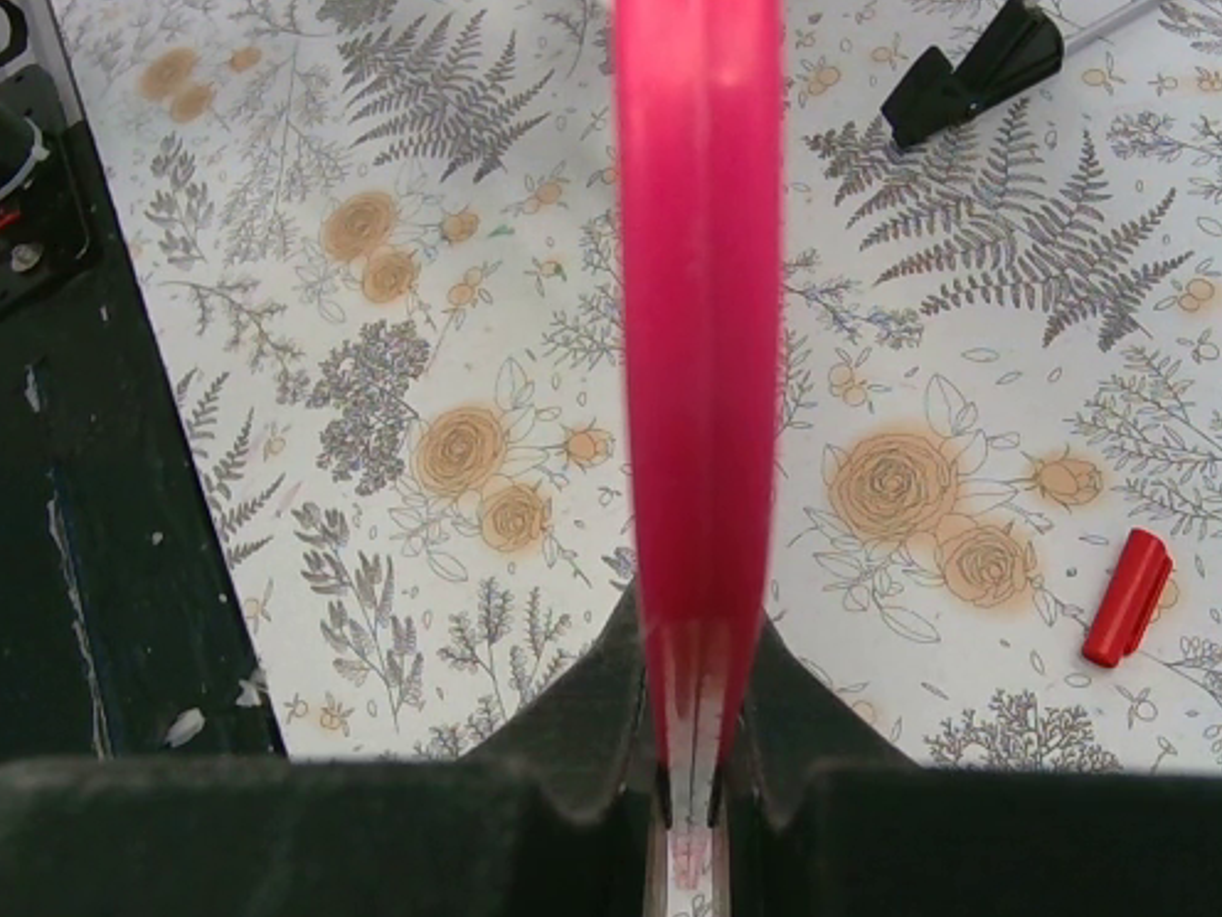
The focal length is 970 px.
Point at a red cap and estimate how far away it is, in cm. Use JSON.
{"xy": [1144, 565], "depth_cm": 28.8}
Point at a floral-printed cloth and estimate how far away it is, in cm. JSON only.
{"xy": [1178, 299], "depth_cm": 32.8}
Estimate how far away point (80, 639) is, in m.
0.400
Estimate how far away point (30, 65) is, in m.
0.597
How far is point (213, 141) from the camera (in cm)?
51.9
